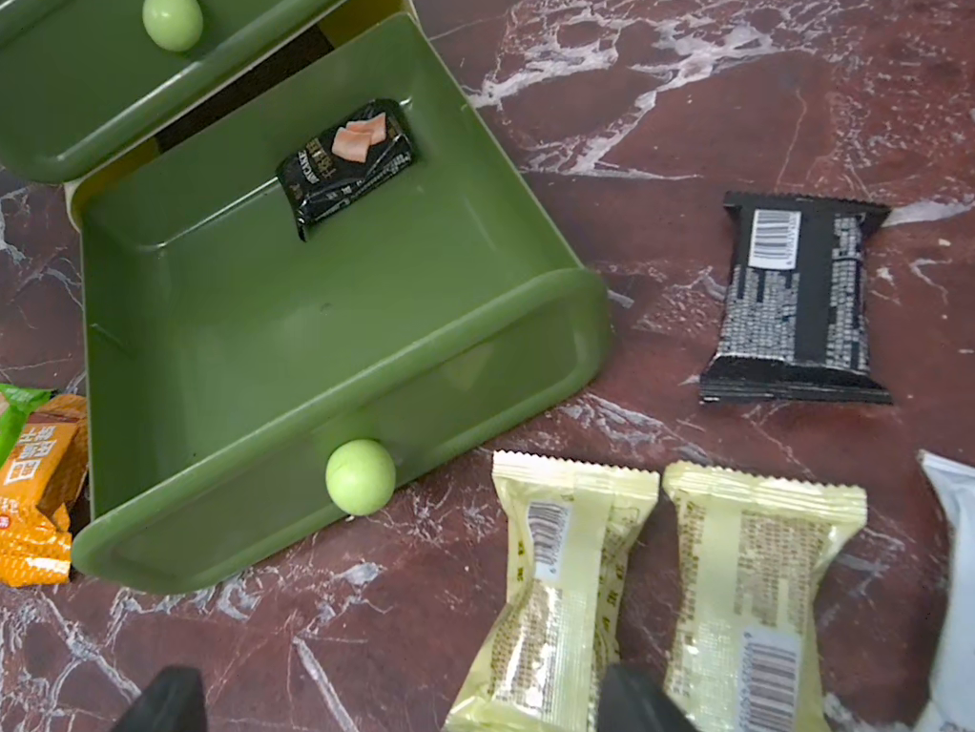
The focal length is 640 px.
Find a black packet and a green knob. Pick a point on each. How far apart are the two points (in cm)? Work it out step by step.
Black packet: pixel (320, 179), depth ≈ 32.7 cm
Green knob: pixel (174, 12), depth ≈ 26.4 cm
Offset across the image ≈ 7.2 cm
Depth offset = 32.7 - 26.4 = 6.3 cm
Total distance = √(offset across the image² + depth offset²) = √(7.2² + 6.3²) = 9.6 cm
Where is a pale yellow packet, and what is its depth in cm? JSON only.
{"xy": [765, 533], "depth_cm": 18.6}
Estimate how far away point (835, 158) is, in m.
0.260
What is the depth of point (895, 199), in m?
0.243
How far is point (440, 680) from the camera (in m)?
0.217
